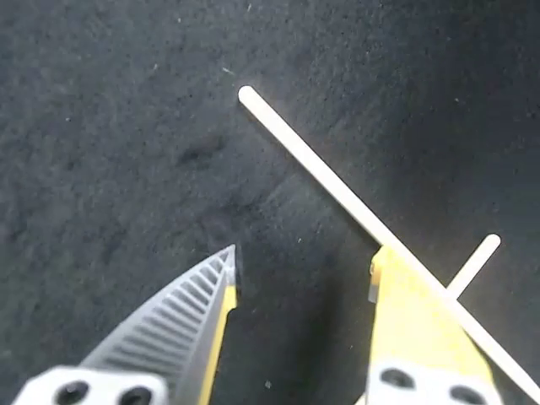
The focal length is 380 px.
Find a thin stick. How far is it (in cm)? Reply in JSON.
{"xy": [490, 244], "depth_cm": 16.2}
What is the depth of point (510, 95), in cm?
15.6
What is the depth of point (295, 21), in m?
0.13
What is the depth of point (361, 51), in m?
0.14
